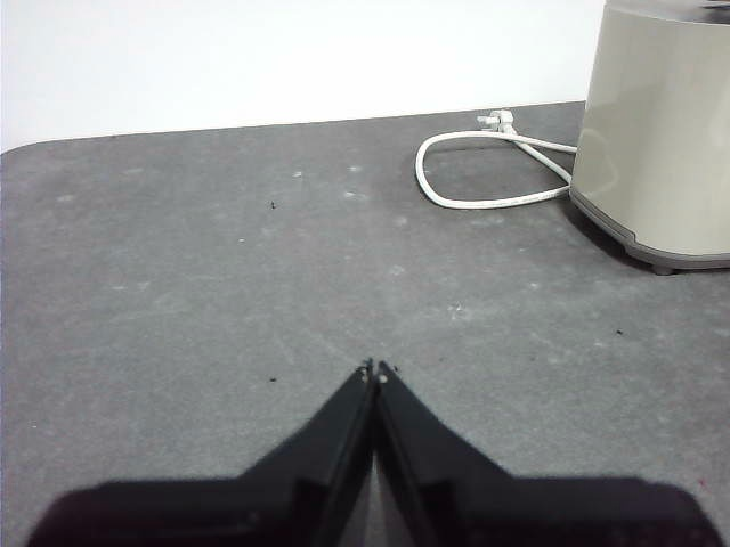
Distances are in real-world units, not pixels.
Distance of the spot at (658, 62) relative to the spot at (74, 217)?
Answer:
Around 501mm
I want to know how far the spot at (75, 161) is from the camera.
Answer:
Around 629mm
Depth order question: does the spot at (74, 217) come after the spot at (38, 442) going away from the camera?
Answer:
Yes
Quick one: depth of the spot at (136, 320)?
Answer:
Around 356mm
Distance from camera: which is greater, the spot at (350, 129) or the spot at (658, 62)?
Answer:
The spot at (350, 129)
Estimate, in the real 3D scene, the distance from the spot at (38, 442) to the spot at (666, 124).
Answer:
Around 412mm
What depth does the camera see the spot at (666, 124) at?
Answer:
Around 335mm
